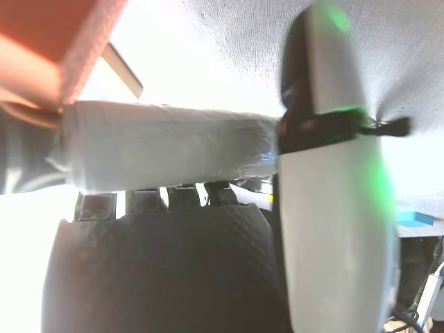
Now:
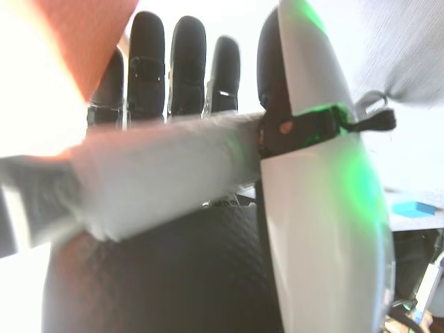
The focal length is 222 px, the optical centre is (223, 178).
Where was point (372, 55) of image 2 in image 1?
[369, 75]
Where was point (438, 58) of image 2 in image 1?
[437, 78]
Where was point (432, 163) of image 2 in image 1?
[431, 177]
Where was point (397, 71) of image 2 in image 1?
[394, 91]
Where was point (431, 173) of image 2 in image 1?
[429, 186]
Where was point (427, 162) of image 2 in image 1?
[425, 176]
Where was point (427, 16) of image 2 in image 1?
[426, 37]
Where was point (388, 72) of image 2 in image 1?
[385, 91]
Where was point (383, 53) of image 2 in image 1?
[380, 73]
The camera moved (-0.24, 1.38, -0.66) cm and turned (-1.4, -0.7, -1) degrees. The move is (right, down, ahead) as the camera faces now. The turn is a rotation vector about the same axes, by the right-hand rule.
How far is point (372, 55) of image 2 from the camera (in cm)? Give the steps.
In image 1: (369, 75)
Lens distortion: too large to triangulate
Estimated depth ≈ 13.9 cm
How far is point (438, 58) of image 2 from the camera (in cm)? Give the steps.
In image 1: (437, 78)
Lens distortion: too large to triangulate
Estimated depth ≈ 12.4 cm
